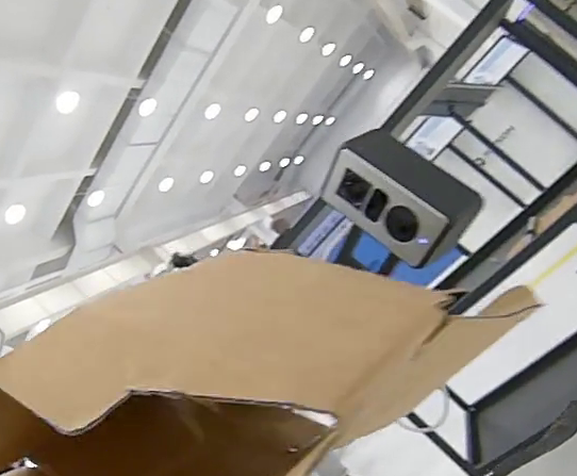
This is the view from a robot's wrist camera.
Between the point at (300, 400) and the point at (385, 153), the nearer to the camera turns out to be the point at (300, 400).
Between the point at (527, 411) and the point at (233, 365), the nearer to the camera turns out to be the point at (233, 365).
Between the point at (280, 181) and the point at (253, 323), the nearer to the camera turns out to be the point at (253, 323).
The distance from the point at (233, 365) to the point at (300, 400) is 2.2 centimetres.
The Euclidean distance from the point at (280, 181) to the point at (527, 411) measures 537.7 centimetres.
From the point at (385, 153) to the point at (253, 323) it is 13.3 centimetres.
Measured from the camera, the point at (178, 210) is 598.9 centimetres away.
